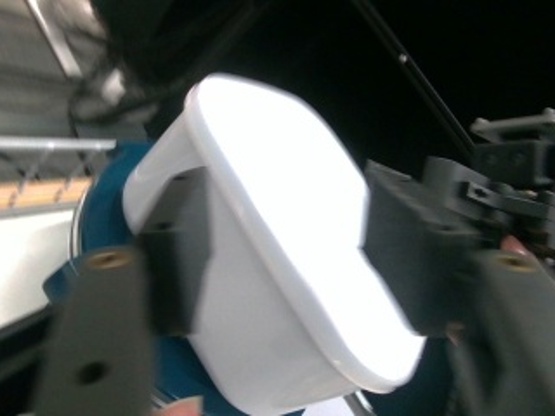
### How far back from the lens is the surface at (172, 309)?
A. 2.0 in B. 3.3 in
B. 3.3 in

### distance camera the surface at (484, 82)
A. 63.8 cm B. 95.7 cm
B. 95.7 cm

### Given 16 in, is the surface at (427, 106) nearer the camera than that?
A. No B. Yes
A. No

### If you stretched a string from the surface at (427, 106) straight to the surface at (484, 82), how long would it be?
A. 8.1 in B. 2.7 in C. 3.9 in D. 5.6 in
D. 5.6 in

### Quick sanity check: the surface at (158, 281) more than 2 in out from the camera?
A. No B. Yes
B. Yes

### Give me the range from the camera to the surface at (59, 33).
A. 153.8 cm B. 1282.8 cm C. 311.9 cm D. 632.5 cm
A. 153.8 cm

